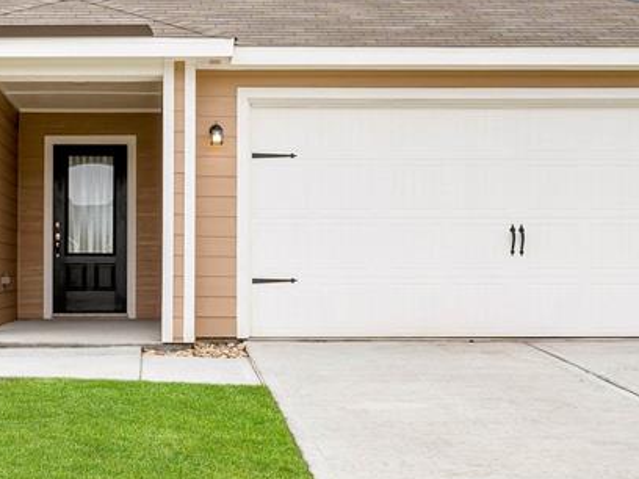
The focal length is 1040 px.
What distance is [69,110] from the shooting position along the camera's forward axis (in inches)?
442

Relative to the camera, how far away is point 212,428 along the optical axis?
558 centimetres

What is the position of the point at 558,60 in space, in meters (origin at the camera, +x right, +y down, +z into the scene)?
(1.98, -1.51, 8.85)

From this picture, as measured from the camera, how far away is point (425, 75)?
9.00 m

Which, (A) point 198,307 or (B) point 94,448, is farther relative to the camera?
(A) point 198,307

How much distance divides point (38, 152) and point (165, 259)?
11.3 ft

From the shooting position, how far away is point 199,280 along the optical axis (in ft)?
28.8

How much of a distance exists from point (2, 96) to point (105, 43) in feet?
7.85

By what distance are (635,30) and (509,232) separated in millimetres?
2108

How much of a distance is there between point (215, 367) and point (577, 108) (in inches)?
157

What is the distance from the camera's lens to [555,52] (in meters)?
8.82

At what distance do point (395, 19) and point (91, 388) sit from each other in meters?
4.64

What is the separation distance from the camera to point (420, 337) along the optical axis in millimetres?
9131

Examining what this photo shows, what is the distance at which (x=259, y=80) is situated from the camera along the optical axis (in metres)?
8.77

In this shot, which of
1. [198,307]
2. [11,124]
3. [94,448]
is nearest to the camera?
[94,448]

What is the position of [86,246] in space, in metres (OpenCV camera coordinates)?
(-2.64, 0.08, 11.64)

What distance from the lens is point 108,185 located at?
1158 centimetres

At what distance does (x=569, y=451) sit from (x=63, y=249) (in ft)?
24.3

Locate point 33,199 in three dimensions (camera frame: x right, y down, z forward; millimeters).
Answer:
(-3199, -442, 11386)

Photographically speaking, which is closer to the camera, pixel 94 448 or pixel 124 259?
pixel 94 448

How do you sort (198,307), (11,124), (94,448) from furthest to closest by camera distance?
1. (11,124)
2. (198,307)
3. (94,448)

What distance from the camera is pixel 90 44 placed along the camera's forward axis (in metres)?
7.97
